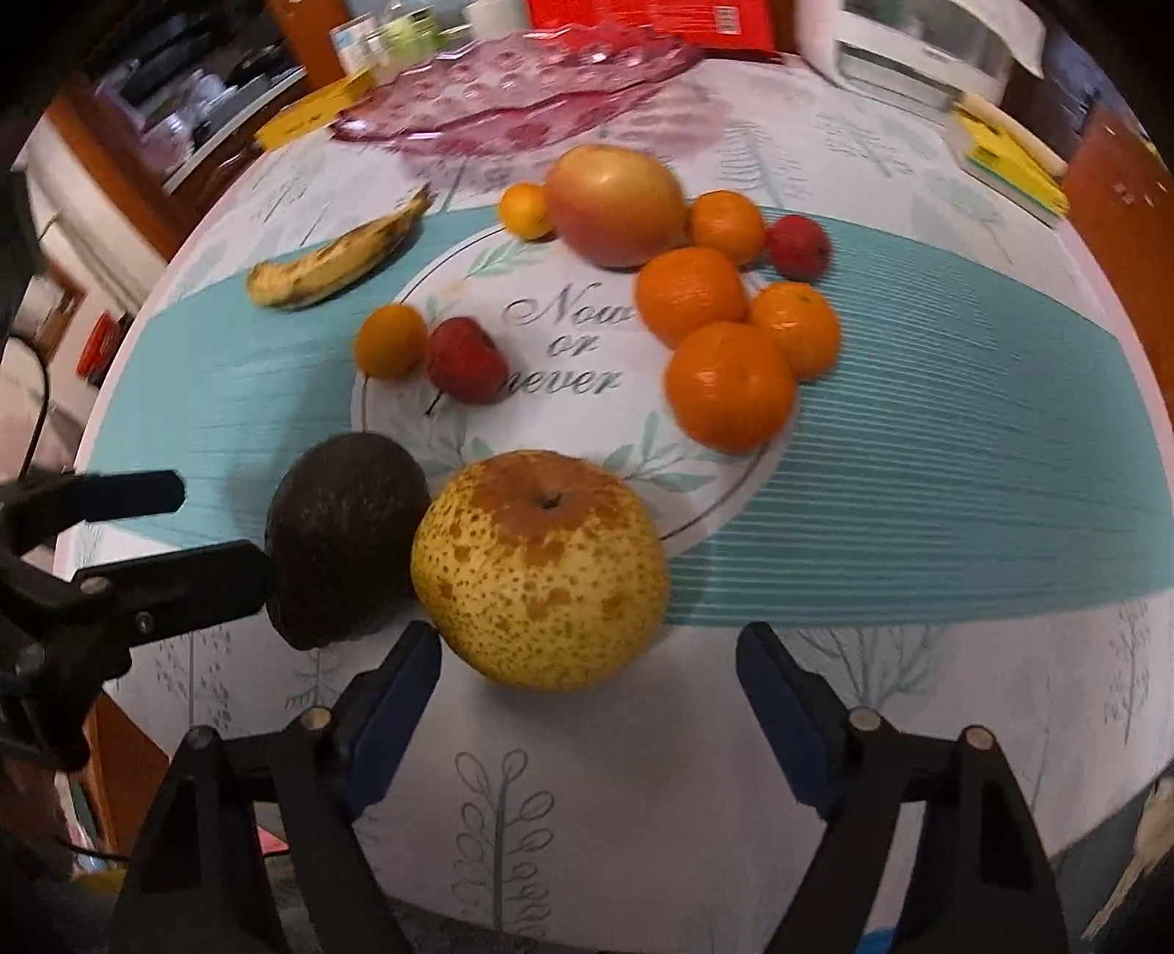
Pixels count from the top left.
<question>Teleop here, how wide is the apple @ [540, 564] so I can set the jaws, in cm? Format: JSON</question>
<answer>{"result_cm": 6.1}</answer>
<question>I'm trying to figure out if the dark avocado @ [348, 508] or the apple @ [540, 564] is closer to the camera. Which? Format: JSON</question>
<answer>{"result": "apple"}</answer>
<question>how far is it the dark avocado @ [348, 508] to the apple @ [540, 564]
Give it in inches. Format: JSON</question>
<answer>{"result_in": 2.6}</answer>
